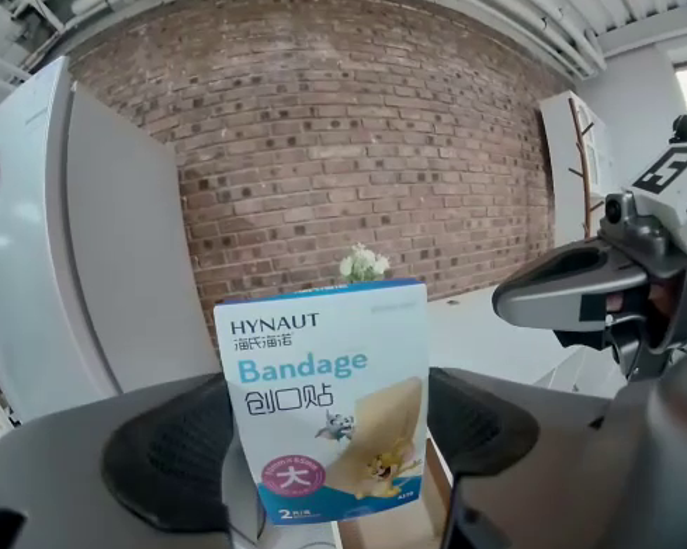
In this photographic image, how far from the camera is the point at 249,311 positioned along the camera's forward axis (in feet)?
0.23

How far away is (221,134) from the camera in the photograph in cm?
65.8

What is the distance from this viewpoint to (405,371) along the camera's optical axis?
0.08 metres

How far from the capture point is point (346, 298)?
0.249 feet

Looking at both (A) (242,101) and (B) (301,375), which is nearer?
(B) (301,375)

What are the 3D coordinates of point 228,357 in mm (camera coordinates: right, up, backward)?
(-42, -30, -69)

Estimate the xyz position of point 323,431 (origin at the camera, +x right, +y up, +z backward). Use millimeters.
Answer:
(-7, -63, -73)

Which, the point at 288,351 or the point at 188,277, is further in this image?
the point at 188,277

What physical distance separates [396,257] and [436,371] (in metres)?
0.88

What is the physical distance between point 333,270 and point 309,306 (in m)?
0.80

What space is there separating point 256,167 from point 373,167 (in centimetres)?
46.9

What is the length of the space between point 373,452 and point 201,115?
105.9cm

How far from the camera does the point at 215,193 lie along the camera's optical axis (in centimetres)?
70.3

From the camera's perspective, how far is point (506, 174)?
100.0 centimetres

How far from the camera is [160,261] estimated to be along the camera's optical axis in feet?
1.58

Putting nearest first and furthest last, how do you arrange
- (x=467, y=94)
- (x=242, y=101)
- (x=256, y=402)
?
(x=256, y=402), (x=242, y=101), (x=467, y=94)

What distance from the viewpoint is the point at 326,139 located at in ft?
2.48

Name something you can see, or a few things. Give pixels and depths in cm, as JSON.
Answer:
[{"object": "blue-and-white bandage box", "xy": [326, 403], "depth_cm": 7.4}]
